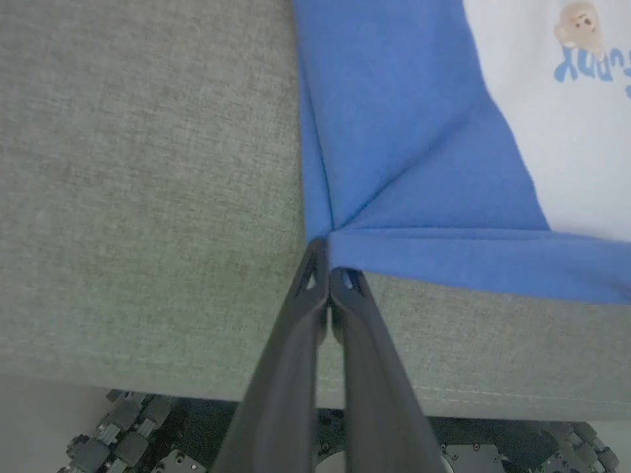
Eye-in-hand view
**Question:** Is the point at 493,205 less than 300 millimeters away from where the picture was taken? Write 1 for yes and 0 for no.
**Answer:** 1

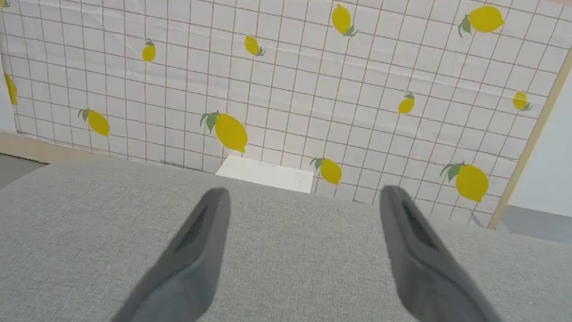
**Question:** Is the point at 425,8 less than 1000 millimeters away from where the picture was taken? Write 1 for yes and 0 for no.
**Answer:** 1

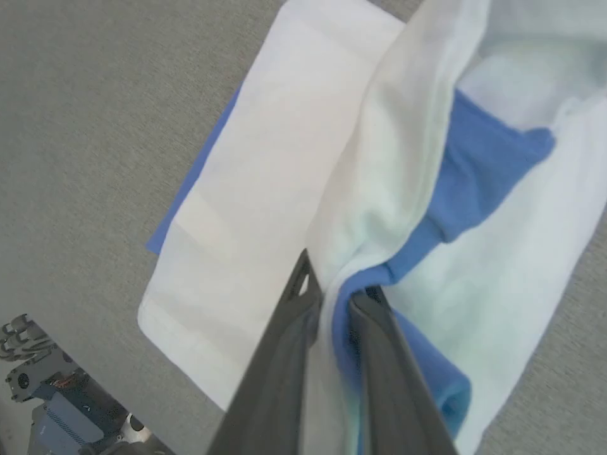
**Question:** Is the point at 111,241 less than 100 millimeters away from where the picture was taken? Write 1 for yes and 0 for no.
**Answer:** 0

